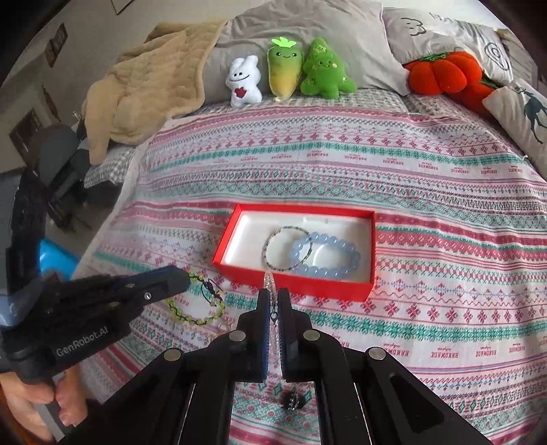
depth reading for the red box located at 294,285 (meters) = 0.23
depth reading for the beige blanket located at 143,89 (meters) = 0.63
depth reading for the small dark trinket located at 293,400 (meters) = 0.17
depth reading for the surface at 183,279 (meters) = 0.15
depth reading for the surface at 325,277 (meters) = 0.21
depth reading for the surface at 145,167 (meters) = 0.58
